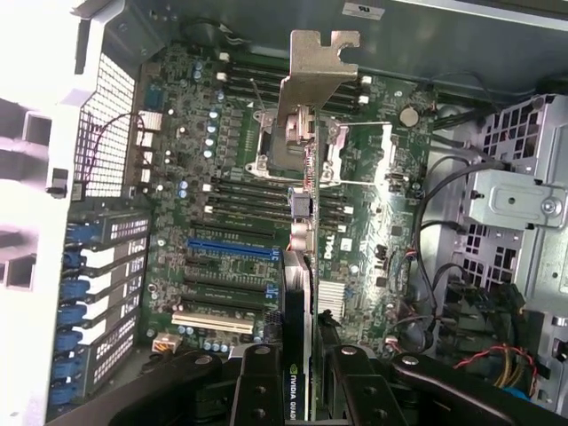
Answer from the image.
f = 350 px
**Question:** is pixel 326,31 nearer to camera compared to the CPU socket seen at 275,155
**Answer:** yes

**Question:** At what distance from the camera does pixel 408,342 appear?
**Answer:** roughly 38.5 centimetres

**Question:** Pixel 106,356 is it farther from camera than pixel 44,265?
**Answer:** yes

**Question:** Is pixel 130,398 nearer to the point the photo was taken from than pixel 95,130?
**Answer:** yes

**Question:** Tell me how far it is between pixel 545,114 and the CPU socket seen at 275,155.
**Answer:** roughly 25.0 centimetres

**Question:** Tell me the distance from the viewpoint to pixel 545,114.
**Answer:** roughly 30.4 centimetres

